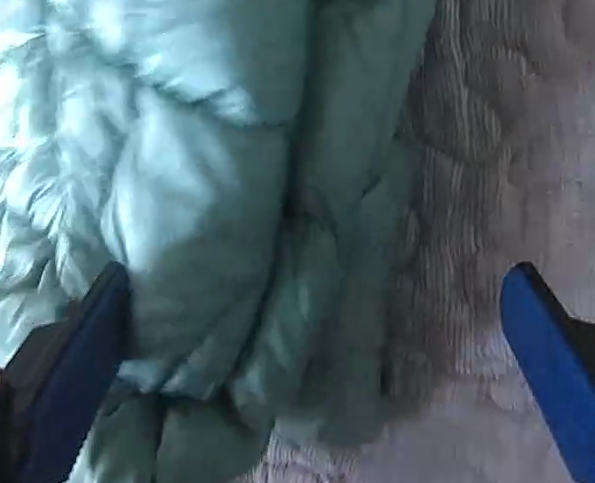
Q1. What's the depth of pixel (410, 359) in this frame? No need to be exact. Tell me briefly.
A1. Estimated at 150 millimetres.

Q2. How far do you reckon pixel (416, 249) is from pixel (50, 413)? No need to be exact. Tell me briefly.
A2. My estimate is 108 millimetres.

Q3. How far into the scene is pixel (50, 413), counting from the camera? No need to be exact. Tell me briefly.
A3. Somewhere near 77 millimetres.

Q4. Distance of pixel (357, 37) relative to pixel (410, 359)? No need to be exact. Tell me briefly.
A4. 88 millimetres

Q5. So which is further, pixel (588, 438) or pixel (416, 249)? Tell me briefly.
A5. Pixel (416, 249) is the farther one.

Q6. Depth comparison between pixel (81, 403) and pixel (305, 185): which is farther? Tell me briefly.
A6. Pixel (305, 185) is more distant.

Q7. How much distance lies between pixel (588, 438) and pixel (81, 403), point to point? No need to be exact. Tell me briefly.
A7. 83 millimetres

